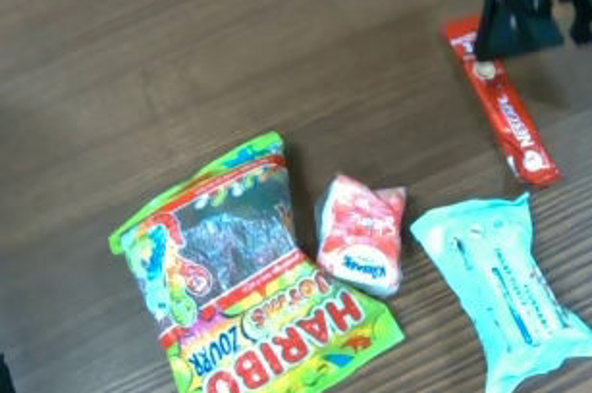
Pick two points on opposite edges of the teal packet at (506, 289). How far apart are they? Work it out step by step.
True size ≈ 11.6 cm
Endpoints: (464, 203), (547, 372)
Size in pixels = √((547 − 464)² + (372 − 203)²) = 188 px
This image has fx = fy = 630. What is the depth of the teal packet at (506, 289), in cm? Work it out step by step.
Depth = focal length × true size ÷ size in pixels = 630 × 11.6 ÷ 188 = 38.9 cm
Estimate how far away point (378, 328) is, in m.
0.398
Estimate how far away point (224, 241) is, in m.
0.399
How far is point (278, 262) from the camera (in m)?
0.394
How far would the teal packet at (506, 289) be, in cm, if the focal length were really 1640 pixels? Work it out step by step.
Depth = focal length × true size ÷ size in pixels = 1640 × 11.6 ÷ 188 = 101.2 cm
